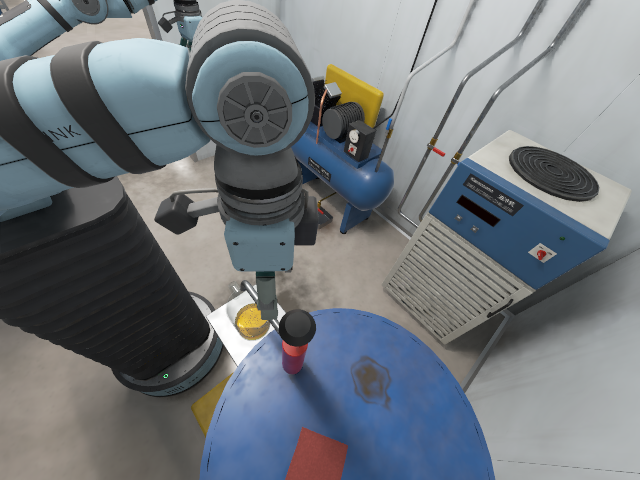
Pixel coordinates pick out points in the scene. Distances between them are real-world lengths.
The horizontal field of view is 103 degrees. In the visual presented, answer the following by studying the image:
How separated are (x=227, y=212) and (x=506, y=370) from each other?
65.31 inches

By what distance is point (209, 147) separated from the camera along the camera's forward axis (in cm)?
252.6

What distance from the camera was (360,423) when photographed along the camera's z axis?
54.7cm

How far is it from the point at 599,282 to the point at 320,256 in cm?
155.4

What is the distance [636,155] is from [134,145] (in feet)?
5.681

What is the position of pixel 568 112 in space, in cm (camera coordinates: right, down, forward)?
(112.5, -57.7, 116.9)

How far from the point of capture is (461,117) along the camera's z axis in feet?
4.939

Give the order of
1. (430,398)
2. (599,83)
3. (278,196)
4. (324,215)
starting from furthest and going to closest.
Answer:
(324,215)
(599,83)
(430,398)
(278,196)

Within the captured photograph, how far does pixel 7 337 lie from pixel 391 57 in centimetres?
278.4

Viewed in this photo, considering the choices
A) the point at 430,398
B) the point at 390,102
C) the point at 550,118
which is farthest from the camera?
the point at 390,102

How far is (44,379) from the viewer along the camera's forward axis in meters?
1.338

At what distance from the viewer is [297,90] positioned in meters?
0.124

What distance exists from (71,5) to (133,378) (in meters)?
1.339

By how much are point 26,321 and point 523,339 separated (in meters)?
2.038

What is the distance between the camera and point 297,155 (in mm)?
2097

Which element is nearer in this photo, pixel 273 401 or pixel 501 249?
pixel 273 401

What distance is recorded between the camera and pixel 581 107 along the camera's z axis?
3.712 ft

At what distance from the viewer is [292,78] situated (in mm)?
120

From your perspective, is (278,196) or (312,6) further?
(312,6)

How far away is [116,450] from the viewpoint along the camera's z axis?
1206 mm

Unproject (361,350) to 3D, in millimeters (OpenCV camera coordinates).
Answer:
(103, 273, 639)

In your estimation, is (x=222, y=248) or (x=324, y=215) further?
(x=324, y=215)

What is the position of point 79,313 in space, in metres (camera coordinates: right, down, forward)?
(-0.648, 0.198, 0.696)
